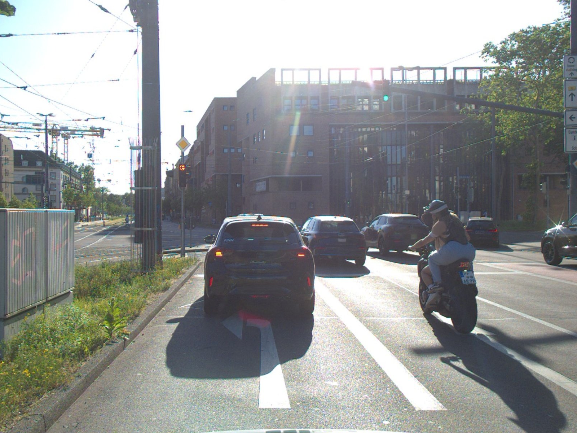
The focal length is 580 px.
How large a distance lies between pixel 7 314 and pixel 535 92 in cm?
4632

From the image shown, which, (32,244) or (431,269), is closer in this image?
(32,244)

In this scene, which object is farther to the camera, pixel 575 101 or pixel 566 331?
pixel 575 101

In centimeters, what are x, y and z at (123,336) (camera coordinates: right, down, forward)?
(-189, 130, 663)

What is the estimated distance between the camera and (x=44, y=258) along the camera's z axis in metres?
6.88

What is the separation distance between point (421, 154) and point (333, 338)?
70551mm

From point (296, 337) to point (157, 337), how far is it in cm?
187

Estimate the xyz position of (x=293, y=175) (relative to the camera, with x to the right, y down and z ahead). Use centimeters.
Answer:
(72, -518, 7795)

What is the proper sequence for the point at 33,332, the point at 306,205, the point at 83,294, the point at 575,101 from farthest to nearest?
1. the point at 306,205
2. the point at 575,101
3. the point at 83,294
4. the point at 33,332

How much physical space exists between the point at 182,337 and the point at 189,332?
1.08 feet

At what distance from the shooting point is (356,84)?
886 inches

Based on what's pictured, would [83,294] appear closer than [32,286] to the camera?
No

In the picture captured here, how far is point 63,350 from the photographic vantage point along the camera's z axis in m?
5.87

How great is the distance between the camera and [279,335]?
7.50 metres

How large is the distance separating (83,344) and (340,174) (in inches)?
2854

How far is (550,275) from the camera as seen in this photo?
15058mm

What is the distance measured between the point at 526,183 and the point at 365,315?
134 feet

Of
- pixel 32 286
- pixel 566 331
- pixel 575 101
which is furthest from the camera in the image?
pixel 575 101

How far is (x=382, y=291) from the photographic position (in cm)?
1155

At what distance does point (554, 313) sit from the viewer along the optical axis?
9224 mm

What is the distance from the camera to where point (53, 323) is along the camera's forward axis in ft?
22.9

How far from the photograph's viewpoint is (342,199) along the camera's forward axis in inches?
3065

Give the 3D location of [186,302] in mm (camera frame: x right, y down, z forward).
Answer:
(-1744, 1402, 9985)
